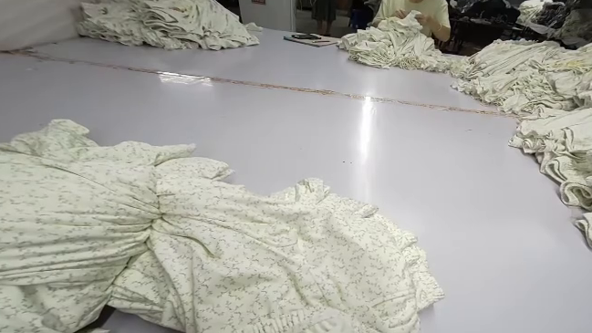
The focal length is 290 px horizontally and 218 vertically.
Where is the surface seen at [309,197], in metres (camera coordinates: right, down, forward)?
(0.023, 0.063, 0.433)

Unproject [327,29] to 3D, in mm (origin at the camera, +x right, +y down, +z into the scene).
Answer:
(586, -2916, 5089)

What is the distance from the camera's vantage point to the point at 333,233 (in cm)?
33.4

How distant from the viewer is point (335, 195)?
452mm

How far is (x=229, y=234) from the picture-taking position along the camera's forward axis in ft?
1.069

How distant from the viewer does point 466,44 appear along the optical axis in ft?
14.654

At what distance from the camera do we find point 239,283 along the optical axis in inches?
10.93

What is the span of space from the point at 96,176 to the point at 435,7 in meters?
1.981

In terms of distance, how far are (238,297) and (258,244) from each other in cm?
6.9

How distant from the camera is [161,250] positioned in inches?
13.14

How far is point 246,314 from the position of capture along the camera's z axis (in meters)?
0.258

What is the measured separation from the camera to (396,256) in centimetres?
29.2

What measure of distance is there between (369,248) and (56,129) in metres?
0.597

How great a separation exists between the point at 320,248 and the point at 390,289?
0.102 meters

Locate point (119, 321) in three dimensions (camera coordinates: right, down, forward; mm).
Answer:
(-196, 236, 349)

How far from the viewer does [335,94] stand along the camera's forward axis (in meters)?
1.018
